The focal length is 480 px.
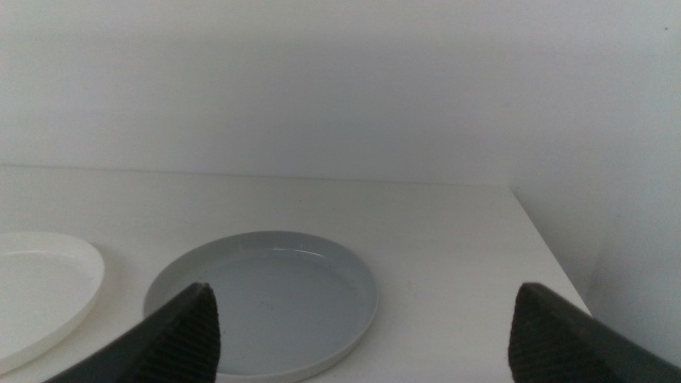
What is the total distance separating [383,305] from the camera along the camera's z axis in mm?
412

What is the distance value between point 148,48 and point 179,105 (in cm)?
7.7

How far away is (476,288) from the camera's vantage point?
0.443 m

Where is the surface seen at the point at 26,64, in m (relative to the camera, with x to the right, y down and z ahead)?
(-0.388, -0.163, 0.608)

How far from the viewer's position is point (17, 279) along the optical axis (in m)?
0.424

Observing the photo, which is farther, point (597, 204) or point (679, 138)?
point (597, 204)

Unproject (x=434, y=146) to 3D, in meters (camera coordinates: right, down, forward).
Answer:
(0.133, -0.063, 0.634)

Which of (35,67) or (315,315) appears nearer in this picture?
(315,315)

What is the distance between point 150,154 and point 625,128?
24.46 inches

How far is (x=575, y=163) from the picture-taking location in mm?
637

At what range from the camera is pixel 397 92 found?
0.604 metres

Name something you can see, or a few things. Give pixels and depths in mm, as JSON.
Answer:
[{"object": "grey bowl", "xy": [261, 303], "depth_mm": 404}]

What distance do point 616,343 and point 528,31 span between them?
558mm

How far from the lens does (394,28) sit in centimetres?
57.2

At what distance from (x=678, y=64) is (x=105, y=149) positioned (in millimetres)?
710

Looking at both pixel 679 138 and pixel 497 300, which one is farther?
pixel 679 138

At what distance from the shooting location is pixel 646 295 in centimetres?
56.9

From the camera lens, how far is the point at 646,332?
564 mm
